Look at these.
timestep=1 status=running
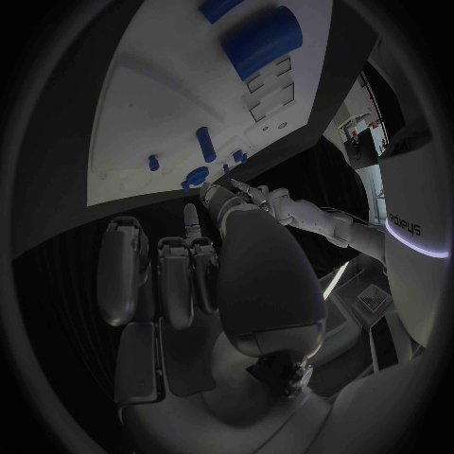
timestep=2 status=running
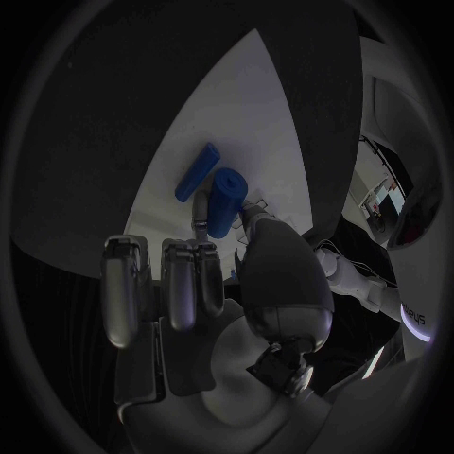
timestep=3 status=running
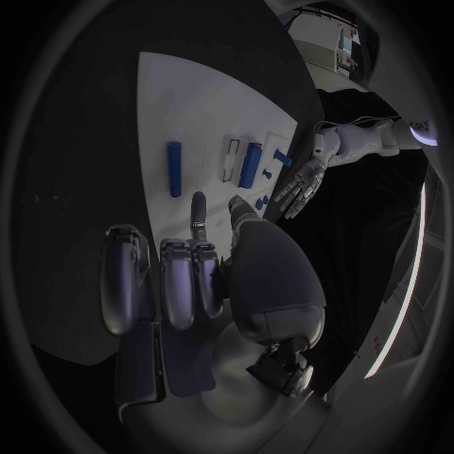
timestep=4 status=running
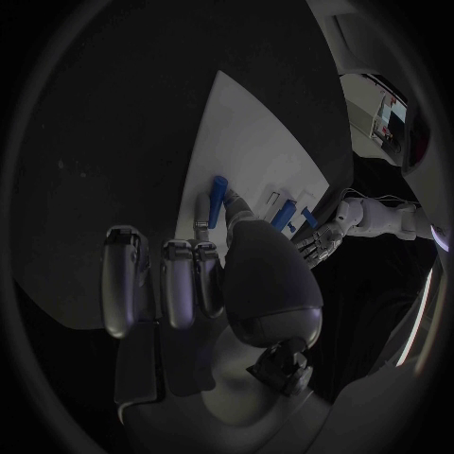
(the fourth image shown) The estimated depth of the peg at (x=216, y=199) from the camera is 127 mm.
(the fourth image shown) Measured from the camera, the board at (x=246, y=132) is 111 mm away.
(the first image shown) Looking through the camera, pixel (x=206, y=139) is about 148 mm away.
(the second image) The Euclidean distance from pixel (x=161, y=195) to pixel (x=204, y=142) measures 64 mm.
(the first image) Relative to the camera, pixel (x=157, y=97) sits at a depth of 78 mm.
